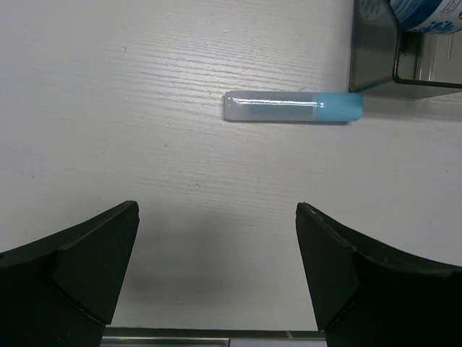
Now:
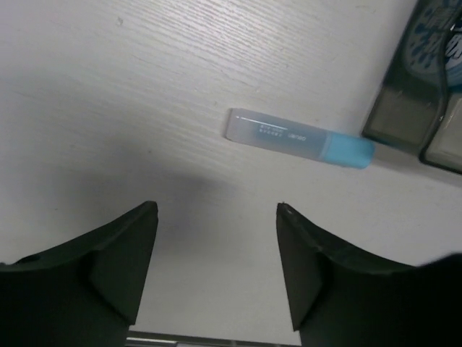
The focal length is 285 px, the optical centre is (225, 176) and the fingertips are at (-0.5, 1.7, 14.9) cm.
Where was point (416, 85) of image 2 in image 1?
[375, 30]
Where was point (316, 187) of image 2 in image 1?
[322, 151]
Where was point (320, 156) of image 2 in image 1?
[313, 116]
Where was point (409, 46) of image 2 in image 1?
[361, 4]
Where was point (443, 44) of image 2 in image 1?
out of view
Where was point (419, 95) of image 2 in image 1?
[380, 40]
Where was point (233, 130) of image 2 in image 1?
[231, 111]
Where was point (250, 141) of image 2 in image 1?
[249, 118]
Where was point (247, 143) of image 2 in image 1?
[246, 121]
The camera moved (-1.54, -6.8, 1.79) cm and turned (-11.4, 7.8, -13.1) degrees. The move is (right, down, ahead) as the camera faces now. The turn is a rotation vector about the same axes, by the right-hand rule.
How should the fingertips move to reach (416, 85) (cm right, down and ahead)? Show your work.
In image 1: (375, 30)
Lens distortion: small
With the camera's turn undone = (375, 30) rotated by (11.4, -7.8, 13.1) degrees = (379, 1)
Parallax in y = 1 − 85 = -84 px
Pixels from centre = 1 − 176 = -175 px
Depth = (focal length × move down − pixels from centre × move ahead) / parallax = (285 × (-6.8) − (-175) × 1.79) / (-84) = (-1938 − (-313.25)) / (-84) = -1624.75 / (-84) = 19.3 cm
Right of the camera ≈ 13.1 cm
Down from the camera ≈ -6.3 cm
From the fingertips = (right, down, depth) − fingertips = (13.1, -6.3, 19.3) − (-0.5, 1.7, 14.9) = (13.6, -8.0, 4.4) cm
Between the fingers? no
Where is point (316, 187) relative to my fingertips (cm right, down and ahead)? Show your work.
In image 1: (322, 151)
Lens distortion: small
With the camera's turn undone = (322, 151) rotated by (11.4, -7.8, 13.1) degrees = (292, 113)
Parallax in y = 113 − 187 = -74 px
Pixels from centre = 113 − 176 = -63 px
Depth = (focal length × move down − pixels from centre × move ahead) / parallax = (285 × (-6.8) − (-63) × 1.79) / (-74) = (-1938 − (-112.77)) / (-74) = -1825.23 / (-74) = 24.7 cm
Right of the camera = (x − centre x) × depth / focal length = (316 − 225) × 24.7 / 285 = 7.9 cm
Down from the camera = (y − centre y) × depth / focal length = (187 − 176) × 24.7 / 285 = 1.0 cm
From the fingertips = (right, down, depth) − fingertips = (7.9, 1.0, 24.7) − (-0.5, 1.7, 14.9) = (8.4, -0.7, 9.8) cm
Between the fingers? no
